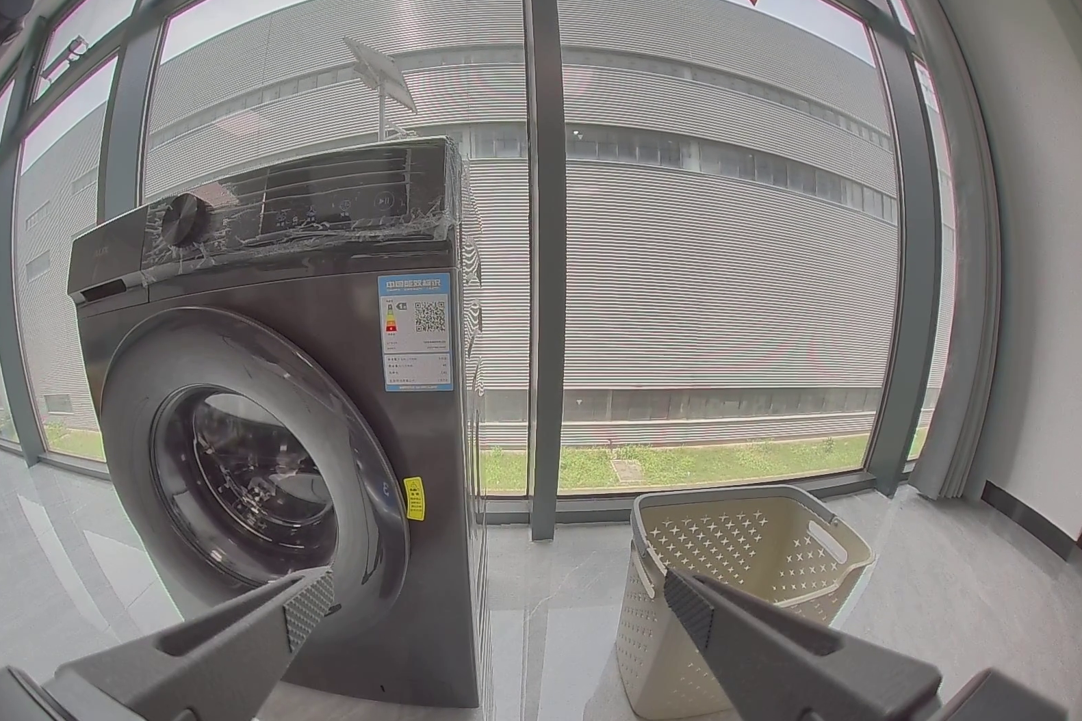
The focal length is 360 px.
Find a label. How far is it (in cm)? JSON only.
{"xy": [415, 331], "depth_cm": 31.8}
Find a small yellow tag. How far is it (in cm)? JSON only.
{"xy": [415, 499], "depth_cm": 36.7}
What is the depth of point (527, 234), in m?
0.898
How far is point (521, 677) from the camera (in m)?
0.567
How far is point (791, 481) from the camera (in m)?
1.052
